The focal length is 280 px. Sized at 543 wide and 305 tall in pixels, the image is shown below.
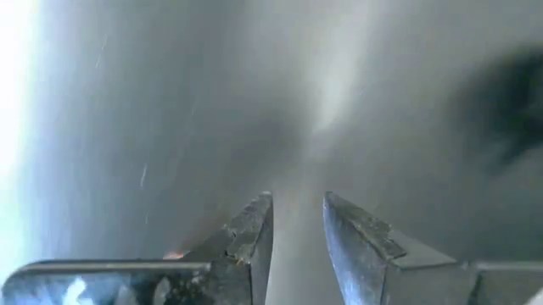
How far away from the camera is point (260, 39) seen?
0.251 m

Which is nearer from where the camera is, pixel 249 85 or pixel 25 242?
pixel 249 85

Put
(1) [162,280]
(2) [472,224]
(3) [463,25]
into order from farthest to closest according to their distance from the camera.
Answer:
1. (2) [472,224]
2. (3) [463,25]
3. (1) [162,280]

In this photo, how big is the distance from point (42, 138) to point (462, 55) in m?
0.408

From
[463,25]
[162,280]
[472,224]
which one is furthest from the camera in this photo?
[472,224]

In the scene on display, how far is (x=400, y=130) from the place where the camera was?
260mm

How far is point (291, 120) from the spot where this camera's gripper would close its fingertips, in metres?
0.160

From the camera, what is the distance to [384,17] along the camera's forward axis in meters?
0.246

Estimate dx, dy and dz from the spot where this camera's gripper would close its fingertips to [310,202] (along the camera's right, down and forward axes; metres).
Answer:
(0.026, 0.027, 0.162)

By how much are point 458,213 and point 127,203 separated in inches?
13.01

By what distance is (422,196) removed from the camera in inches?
10.57

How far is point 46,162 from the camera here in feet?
0.885

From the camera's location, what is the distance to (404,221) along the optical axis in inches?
10.72

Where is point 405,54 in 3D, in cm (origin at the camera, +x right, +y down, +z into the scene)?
(12.1, -9.3, 25.0)

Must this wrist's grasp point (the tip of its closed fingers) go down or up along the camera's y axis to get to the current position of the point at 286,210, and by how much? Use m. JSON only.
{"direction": "down", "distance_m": 0.036}

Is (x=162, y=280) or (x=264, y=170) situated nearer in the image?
(x=162, y=280)

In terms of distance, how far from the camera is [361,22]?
24.7cm

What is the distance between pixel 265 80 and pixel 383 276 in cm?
22.1

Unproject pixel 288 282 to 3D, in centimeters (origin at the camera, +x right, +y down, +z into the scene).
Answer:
(1.5, 13.2, 28.3)

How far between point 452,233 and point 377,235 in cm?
26.1

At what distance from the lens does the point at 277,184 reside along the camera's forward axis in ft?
0.884

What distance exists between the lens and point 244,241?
6.6cm

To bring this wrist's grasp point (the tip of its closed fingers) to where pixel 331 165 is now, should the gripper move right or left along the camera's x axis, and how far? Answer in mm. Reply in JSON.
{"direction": "right", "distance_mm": 45}

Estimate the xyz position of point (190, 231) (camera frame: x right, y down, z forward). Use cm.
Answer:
(-8.4, 7.8, 27.8)

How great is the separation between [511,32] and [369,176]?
0.181 meters

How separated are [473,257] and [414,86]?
185 mm

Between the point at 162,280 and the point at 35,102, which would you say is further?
the point at 35,102
